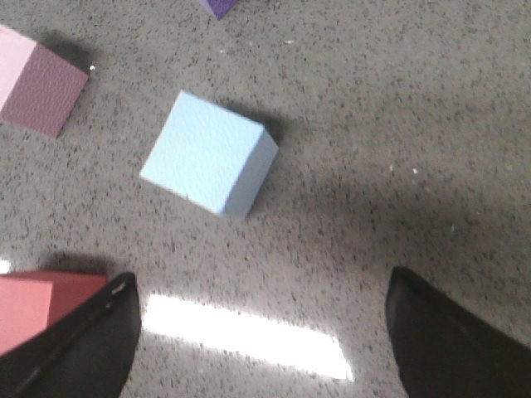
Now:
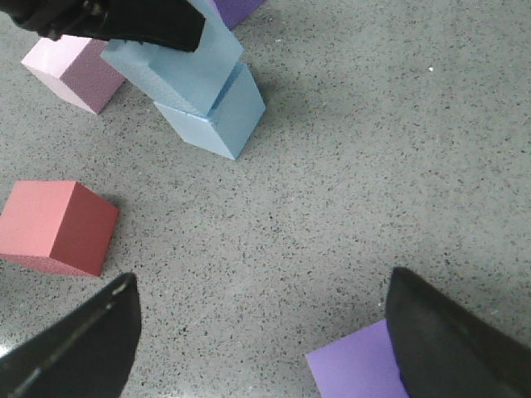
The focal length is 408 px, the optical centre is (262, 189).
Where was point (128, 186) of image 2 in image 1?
[112, 244]
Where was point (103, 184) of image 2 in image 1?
[80, 240]
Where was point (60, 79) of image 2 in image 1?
[1, 119]
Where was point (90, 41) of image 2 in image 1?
[30, 57]
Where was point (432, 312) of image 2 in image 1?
on the gripper
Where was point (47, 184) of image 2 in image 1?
[17, 286]
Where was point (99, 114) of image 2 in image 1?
[58, 137]
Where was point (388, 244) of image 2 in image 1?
hidden
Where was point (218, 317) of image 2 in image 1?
out of view
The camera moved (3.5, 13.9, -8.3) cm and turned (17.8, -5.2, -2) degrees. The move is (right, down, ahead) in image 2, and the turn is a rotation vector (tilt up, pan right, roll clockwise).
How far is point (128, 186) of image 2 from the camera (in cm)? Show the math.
Same point in image 1: (112, 244)
Lens distortion: small
Without the rotation = (112, 244) rotated by (-17.8, 5.2, 2) degrees = (137, 374)
Disparity in y = 374 - 186 = 188 px
Pixels from centre = 374 - 189 = 185 px
Depth = (focal length * move down - pixels from centre * move ahead) / disparity = (408 * 13.9 - 185 * (-8.3)) / 188 = (5671.2 - (-1535.5)) / 188 = 7206.7 / 188 = 38.3 cm
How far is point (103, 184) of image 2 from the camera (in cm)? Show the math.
Same point in image 1: (80, 240)
Lens distortion: small
Without the rotation = (80, 240) rotated by (-17.8, 5.2, 2) degrees = (105, 368)
Disparity in y = 368 - 184 = 184 px
Pixels from centre = 368 - 189 = 179 px
Depth = (focal length * move down - pixels from centre * move ahead) / disparity = (408 * 13.9 - 179 * (-8.3)) / 184 = (5671.2 - (-1485.7)) / 184 = 7156.9 / 184 = 38.9 cm
